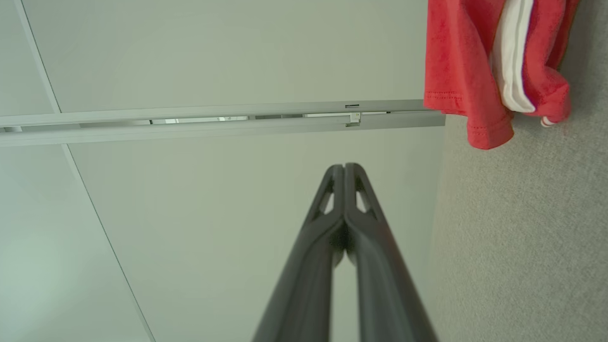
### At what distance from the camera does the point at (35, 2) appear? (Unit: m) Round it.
0.66m.

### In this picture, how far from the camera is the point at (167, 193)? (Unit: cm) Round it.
86cm.

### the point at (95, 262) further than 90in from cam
No.

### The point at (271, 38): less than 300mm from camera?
No.

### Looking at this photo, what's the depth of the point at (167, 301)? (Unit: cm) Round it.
104cm.

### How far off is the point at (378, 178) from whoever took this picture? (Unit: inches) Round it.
32in.

